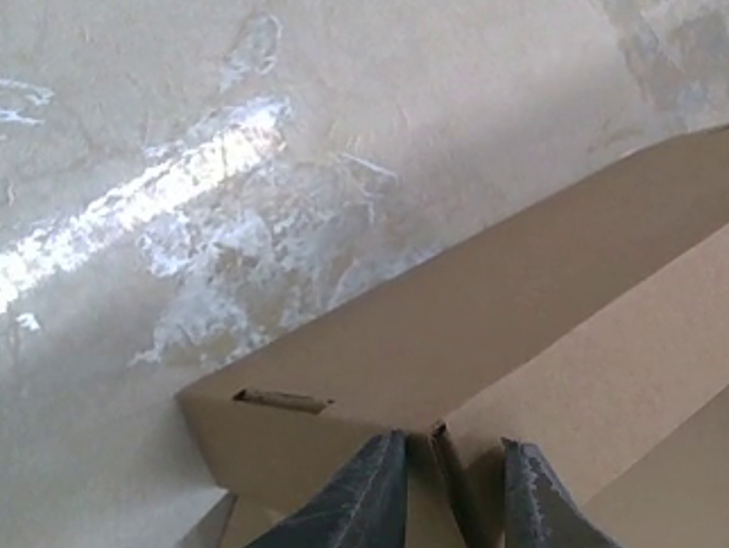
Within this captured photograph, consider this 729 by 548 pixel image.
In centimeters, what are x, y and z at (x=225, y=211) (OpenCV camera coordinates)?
(-4.0, -1.8, 27.1)

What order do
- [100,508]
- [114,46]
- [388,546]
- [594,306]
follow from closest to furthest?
[388,546] → [594,306] → [100,508] → [114,46]

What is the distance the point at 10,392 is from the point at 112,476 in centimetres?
3.3

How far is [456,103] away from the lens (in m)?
0.316

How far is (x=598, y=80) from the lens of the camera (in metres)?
0.349

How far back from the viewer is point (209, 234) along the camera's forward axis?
26.8 centimetres

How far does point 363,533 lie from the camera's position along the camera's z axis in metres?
0.099

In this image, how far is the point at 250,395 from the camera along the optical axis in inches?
8.73

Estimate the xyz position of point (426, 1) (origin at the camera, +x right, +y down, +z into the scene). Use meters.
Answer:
(0.023, -0.097, 0.317)

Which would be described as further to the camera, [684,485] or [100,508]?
[684,485]

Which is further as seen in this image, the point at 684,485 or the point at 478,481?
the point at 684,485

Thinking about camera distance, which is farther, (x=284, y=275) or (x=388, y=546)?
(x=284, y=275)

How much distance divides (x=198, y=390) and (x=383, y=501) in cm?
14.2

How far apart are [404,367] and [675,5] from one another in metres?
0.273

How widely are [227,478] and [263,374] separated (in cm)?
3.3

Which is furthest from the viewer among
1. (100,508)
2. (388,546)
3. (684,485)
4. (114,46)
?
(684,485)

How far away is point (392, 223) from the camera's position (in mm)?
296

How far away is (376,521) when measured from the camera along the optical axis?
106mm

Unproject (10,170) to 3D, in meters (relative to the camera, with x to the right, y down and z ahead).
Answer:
(-0.091, -0.027, 0.248)

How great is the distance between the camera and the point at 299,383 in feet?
0.679

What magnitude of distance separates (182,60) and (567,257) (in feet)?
0.432

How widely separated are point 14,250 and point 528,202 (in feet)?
0.560

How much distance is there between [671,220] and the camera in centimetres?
20.3
